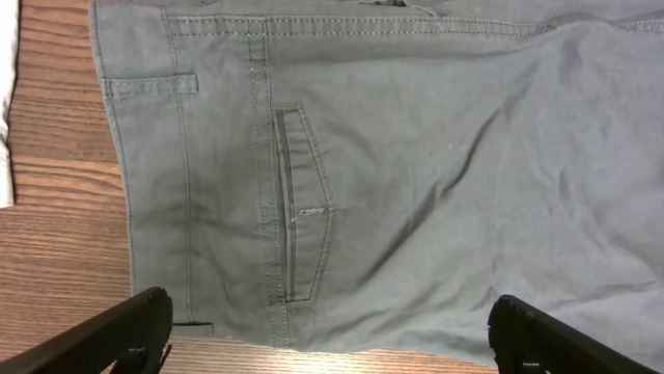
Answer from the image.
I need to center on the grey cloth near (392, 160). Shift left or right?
right
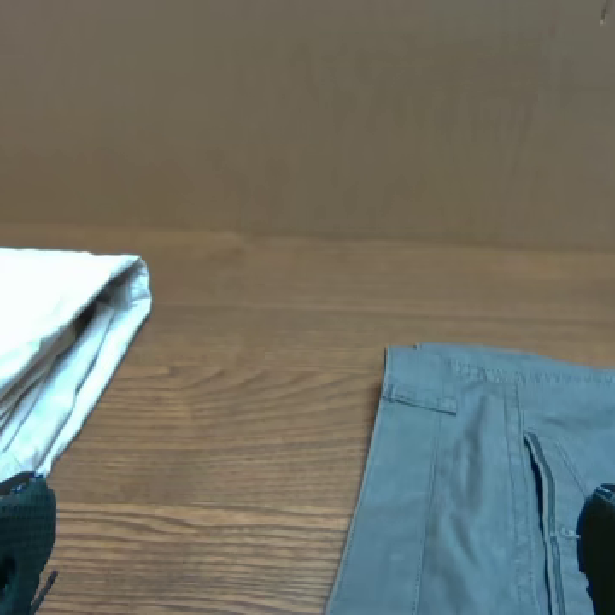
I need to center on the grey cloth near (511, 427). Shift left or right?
right
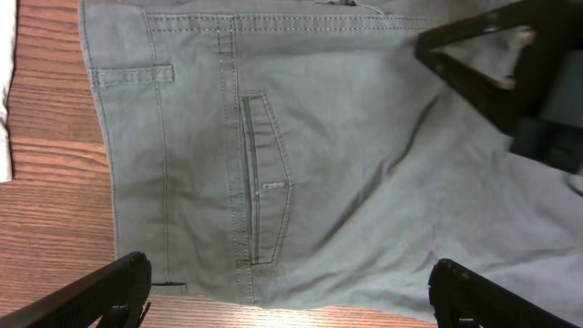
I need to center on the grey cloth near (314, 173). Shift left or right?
right
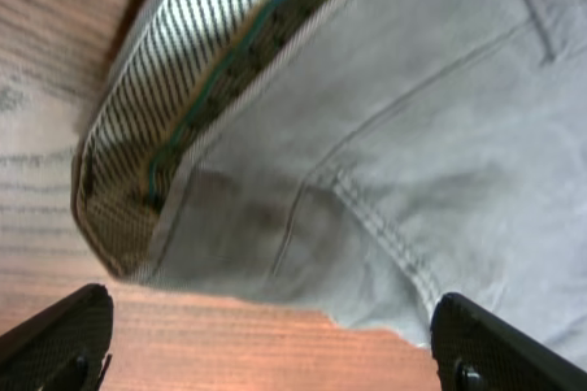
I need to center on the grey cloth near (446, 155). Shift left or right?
right
